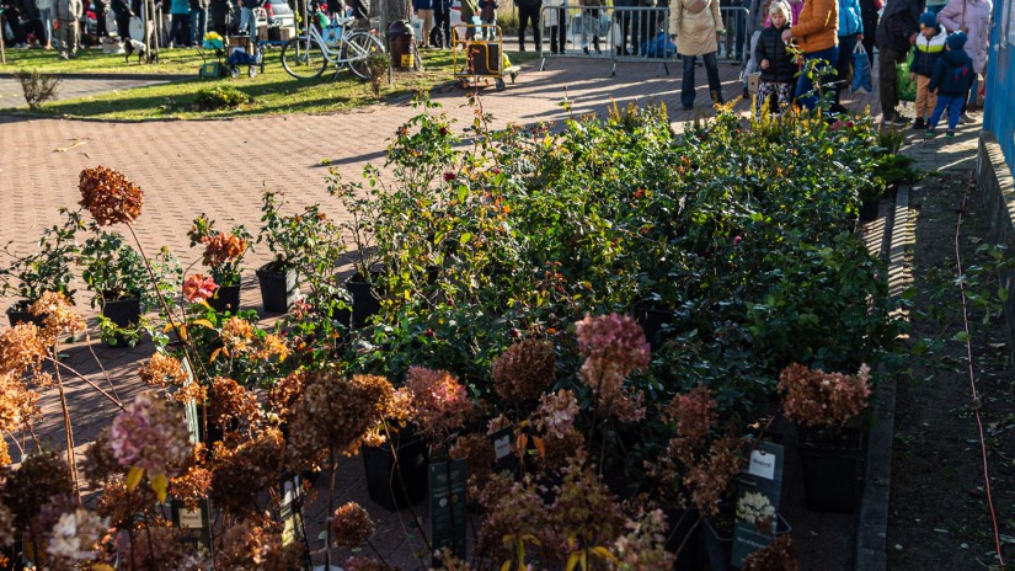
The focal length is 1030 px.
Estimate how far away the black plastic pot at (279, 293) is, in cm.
646.1
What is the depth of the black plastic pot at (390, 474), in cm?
407.4
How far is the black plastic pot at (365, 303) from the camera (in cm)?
609.8
